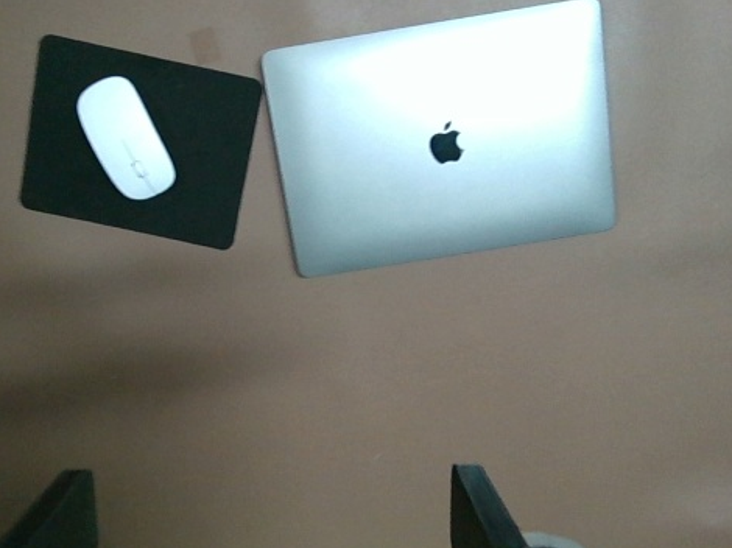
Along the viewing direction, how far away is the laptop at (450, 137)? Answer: Roughly 550 mm.
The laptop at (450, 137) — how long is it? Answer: Roughly 302 mm.
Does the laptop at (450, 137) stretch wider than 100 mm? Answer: Yes.
